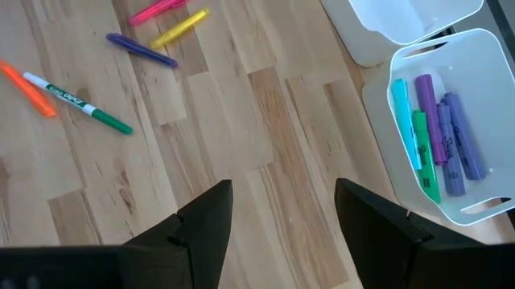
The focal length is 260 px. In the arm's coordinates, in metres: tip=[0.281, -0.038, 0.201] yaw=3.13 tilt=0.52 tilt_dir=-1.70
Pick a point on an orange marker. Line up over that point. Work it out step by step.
Orange marker: at (42, 104)
Spot straight below the gripper: (258, 187)
Error right in the image ≈ -0.250 m
Error up in the image ≈ 0.093 m
Image right, in the arm's axes = (cos(yaw), sin(yaw)) = (cos(3.13), sin(3.13)) = (-1.000, 0.012)
Image up, in the arm's axes = (-sin(yaw), cos(yaw)) = (-0.012, -1.000)
Move = error right × image right + error up × image up = -0.250 × (-1.000, 0.012) + 0.093 × (-0.012, -1.000) = (0.249, -0.096) m
New position = tip + move = (0.281, -0.038) + (0.249, -0.096) = (0.530, -0.134) m
Length of the move = √(0.249² + (-0.096)²) = 0.267 m
Lined up already (within 0.02 m)? 0.267 ≥ 0.02, so no
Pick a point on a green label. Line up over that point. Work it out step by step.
Green label: at (61, 93)
Spot straight below the gripper: (258, 187)
Error right in the image ≈ -0.230 m
Error up in the image ≈ 0.107 m
Image right, in the arm's axes = (cos(yaw), sin(yaw)) = (cos(3.13), sin(3.13)) = (-1.000, 0.012)
Image up, in the arm's axes = (-sin(yaw), cos(yaw)) = (-0.012, -1.000)
Move = error right × image right + error up × image up = -0.230 × (-1.000, 0.012) + 0.107 × (-0.012, -1.000) = (0.229, -0.110) m
New position = tip + move = (0.281, -0.038) + (0.229, -0.110) = (0.510, -0.148) m
Length of the move = √(0.229² + (-0.110)²) = 0.254 m
Lined up already (within 0.02 m)? 0.254 ≥ 0.02, so no
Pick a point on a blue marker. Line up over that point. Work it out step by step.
Blue marker: at (399, 87)
Spot straight below the gripper: (258, 187)
Error right in the image ≈ 0.183 m
Error up in the image ≈ 0.130 m
Image right, in the arm's axes = (cos(yaw), sin(yaw)) = (cos(3.13), sin(3.13)) = (-1.000, 0.012)
Image up, in the arm's axes = (-sin(yaw), cos(yaw)) = (-0.012, -1.000)
Move = error right × image right + error up × image up = 0.183 × (-1.000, 0.012) + 0.130 × (-0.012, -1.000) = (-0.185, -0.128) m
New position = tip + move = (0.281, -0.038) + (-0.185, -0.128) = (0.096, -0.166) m
Length of the move = √((-0.185)² + (-0.128)²) = 0.225 m
Lined up already (within 0.02 m)? 0.225 ≥ 0.02, so no
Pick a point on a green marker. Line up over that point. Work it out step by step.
Green marker: at (38, 81)
Spot straight below the gripper: (258, 187)
Error right in the image ≈ -0.257 m
Error up in the image ≈ 0.121 m
Image right, in the arm's axes = (cos(yaw), sin(yaw)) = (cos(3.13), sin(3.13)) = (-1.000, 0.012)
Image up, in the arm's axes = (-sin(yaw), cos(yaw)) = (-0.012, -1.000)
Move = error right × image right + error up × image up = -0.257 × (-1.000, 0.012) + 0.121 × (-0.012, -1.000) = (0.256, -0.124) m
New position = tip + move = (0.281, -0.038) + (0.256, -0.124) = (0.537, -0.162) m
Length of the move = √(0.256² + (-0.124)²) = 0.284 m
Lined up already (within 0.02 m)? 0.284 ≥ 0.02, so no
